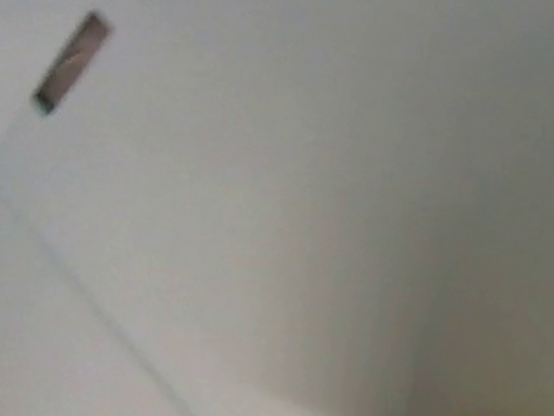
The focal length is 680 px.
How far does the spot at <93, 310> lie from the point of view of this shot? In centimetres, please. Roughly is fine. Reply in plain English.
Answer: Around 13 centimeters.
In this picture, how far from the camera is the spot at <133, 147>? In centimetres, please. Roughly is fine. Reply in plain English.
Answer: That's 12 centimeters.
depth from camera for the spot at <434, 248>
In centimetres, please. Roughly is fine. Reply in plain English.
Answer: Somewhere near 10 centimeters.
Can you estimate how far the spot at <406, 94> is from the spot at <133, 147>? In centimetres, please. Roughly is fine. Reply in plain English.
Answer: approx 5 centimeters
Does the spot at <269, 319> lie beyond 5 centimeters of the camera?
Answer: Yes.
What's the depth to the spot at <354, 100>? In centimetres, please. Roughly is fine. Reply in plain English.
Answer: Close to 10 centimeters.
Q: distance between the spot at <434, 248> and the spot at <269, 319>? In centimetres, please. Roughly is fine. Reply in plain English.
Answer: 3 centimeters or so.
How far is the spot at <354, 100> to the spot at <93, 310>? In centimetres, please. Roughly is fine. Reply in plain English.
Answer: Best guess: 6 centimeters.
